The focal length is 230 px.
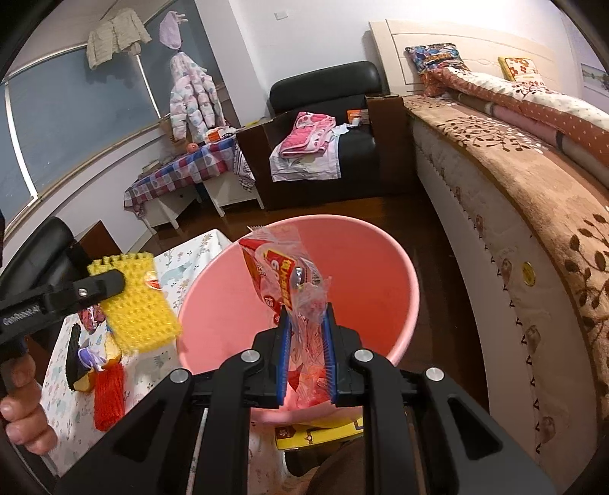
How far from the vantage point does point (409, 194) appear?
3.852ft

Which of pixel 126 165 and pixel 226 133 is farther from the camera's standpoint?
pixel 126 165

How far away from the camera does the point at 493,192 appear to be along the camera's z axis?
1.157ft

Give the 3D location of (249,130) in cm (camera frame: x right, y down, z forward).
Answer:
(-30.2, -65.6, 113.2)

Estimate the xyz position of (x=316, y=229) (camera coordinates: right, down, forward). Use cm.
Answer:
(1.3, -2.6, 27.9)

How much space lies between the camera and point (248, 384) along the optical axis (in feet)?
0.223

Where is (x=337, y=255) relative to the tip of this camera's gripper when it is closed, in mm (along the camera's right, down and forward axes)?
(37, -31, 156)

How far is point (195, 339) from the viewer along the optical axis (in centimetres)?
19.8

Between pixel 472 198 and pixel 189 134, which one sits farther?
pixel 189 134

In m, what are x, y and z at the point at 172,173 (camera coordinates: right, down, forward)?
(-0.949, -0.551, 1.414)

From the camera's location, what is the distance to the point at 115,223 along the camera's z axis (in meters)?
1.537

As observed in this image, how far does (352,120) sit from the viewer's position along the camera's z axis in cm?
121.9

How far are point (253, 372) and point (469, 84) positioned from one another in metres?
1.161

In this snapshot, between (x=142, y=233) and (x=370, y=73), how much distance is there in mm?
2325

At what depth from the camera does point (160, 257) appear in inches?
15.14

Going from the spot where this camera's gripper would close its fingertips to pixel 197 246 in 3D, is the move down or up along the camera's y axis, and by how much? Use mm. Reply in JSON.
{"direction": "up", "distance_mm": 44}

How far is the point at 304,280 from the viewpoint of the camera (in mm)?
92

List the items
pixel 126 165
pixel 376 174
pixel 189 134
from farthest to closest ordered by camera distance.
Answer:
pixel 126 165 → pixel 189 134 → pixel 376 174

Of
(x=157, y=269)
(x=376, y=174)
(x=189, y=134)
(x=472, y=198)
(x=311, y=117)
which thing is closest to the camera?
(x=157, y=269)

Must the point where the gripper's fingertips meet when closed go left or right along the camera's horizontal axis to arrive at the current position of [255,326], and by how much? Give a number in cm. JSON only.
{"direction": "left", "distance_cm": 6.8}

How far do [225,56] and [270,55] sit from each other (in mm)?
365

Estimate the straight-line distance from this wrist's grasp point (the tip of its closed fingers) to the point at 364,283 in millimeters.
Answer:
161

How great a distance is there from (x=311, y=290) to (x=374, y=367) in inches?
1.52

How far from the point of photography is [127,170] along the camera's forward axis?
63.49 inches

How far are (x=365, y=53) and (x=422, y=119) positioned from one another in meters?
1.070

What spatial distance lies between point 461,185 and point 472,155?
14.1cm

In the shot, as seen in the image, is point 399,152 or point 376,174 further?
point 376,174
